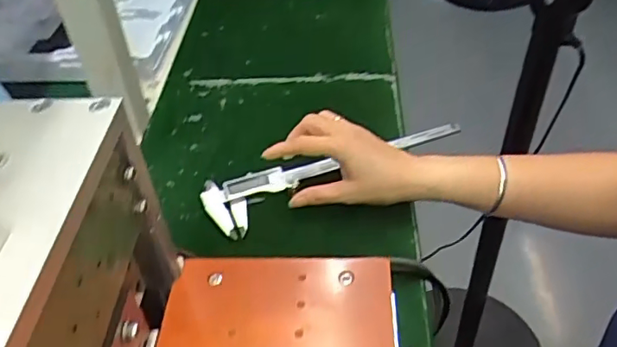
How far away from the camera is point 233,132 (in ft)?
2.179

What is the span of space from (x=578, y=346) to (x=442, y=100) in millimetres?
588

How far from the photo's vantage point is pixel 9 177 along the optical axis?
0.254 metres

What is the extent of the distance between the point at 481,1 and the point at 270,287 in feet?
1.625

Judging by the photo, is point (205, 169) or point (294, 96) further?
point (294, 96)

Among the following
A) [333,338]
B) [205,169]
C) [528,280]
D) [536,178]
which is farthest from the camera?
[528,280]

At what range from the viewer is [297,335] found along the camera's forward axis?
0.334 m

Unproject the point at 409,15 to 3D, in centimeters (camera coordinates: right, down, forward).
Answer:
(13.0, -20.4, 73.4)

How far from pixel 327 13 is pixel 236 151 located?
13.85 inches

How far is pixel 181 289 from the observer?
0.363 meters

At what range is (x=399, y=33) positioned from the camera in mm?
738

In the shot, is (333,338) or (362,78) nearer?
(333,338)

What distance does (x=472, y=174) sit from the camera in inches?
20.57

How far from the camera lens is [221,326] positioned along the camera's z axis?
13.40 inches

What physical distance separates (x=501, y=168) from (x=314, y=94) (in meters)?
0.271

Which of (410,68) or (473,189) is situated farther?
(410,68)

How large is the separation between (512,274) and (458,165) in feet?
1.890

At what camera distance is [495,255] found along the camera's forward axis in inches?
41.00

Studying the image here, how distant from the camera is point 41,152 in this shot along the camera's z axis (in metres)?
0.269

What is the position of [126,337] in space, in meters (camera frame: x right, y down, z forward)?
(-0.096, 0.087, 0.300)

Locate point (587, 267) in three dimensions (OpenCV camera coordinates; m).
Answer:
(0.503, 0.169, 1.025)

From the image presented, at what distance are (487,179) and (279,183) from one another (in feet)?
0.660

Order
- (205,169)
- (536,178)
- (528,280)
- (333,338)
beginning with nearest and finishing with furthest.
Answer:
1. (333,338)
2. (536,178)
3. (205,169)
4. (528,280)
